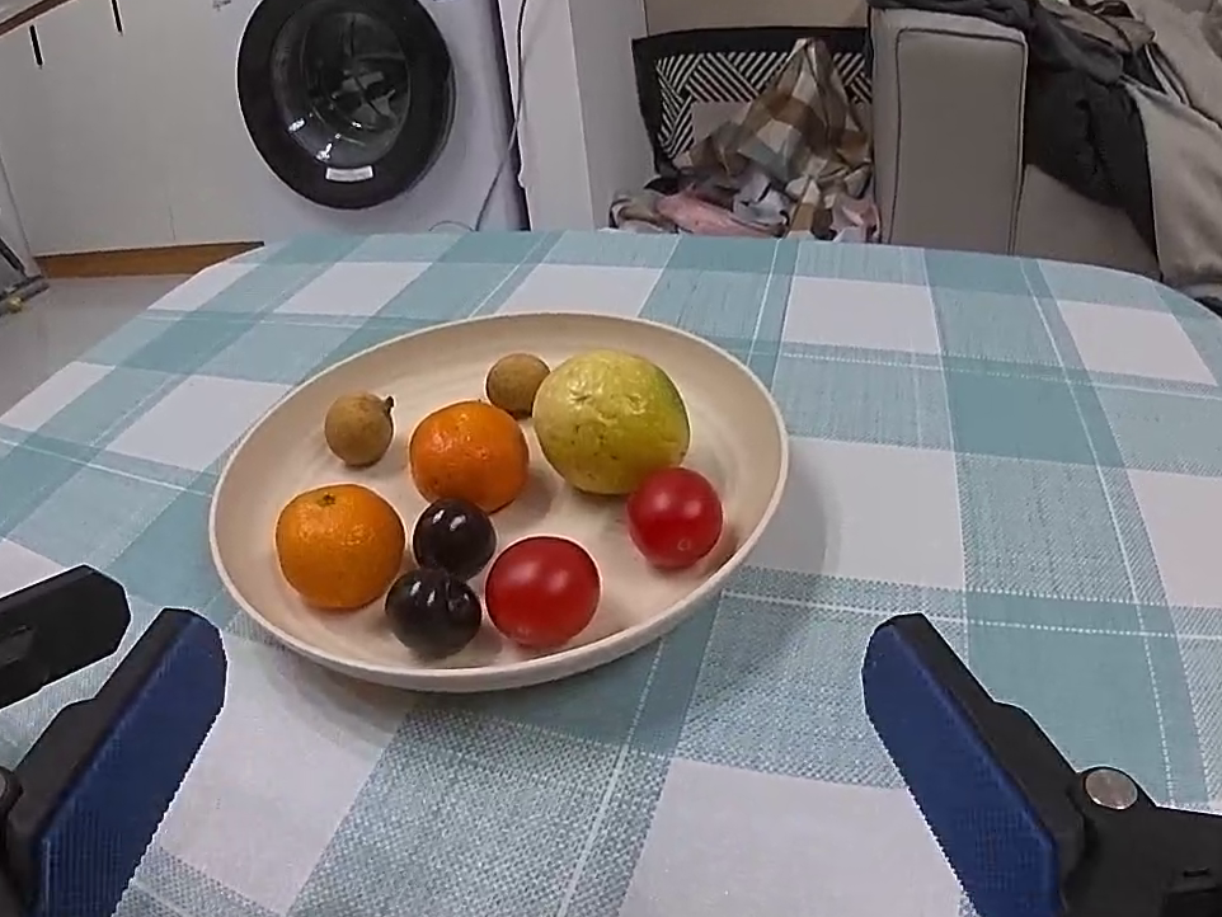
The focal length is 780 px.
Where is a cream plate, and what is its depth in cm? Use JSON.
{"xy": [433, 368], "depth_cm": 35.1}
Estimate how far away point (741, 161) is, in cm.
224.9
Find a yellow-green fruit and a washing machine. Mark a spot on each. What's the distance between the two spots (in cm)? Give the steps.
Yellow-green fruit: pixel (610, 414), depth ≈ 24.9 cm
Washing machine: pixel (356, 24), depth ≈ 143.7 cm
Gap across the image ≈ 88.5 cm
Depth gap = 143.7 - 24.9 = 118.8 cm
Total distance = √(gap across the image² + depth gap²) = √(88.5² + 118.8²) = 148.1 cm
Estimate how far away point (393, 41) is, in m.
1.430
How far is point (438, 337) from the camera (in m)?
0.352
